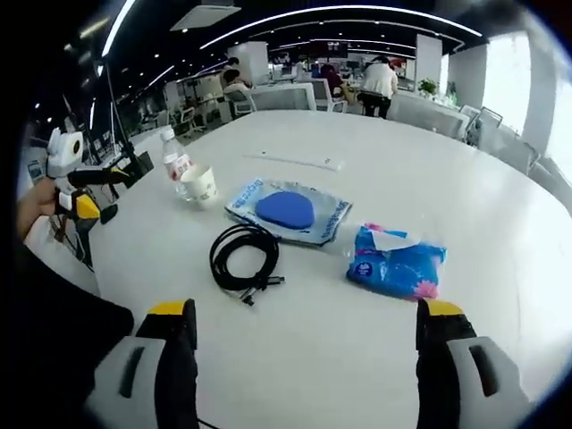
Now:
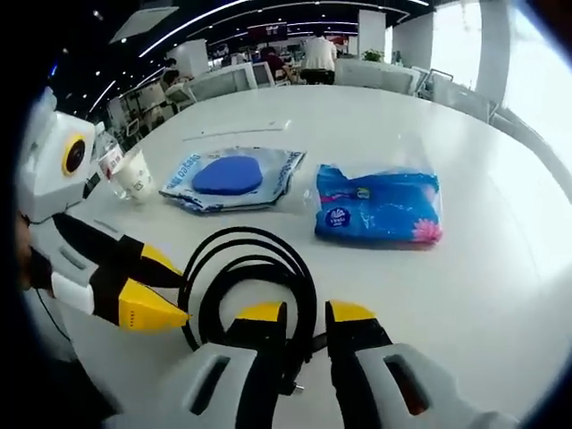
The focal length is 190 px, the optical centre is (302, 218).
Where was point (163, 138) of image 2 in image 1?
[224, 146]
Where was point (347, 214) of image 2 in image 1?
[371, 268]
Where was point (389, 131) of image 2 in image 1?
[427, 187]
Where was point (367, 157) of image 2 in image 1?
[402, 214]
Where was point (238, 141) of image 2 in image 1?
[296, 174]
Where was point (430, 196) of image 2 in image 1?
[436, 264]
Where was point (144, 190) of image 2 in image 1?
[209, 200]
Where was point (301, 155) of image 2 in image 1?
[348, 206]
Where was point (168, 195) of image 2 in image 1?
[233, 213]
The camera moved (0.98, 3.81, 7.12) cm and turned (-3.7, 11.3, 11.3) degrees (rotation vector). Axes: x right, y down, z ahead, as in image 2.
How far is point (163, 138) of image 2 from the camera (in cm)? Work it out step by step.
Match in image 1: (224, 146)
Lens distortion: too large to triangulate
Depth ≈ 49.6 cm
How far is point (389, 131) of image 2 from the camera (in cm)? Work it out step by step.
Match in image 1: (427, 187)
Lens distortion: too large to triangulate
Depth ≈ 35.3 cm
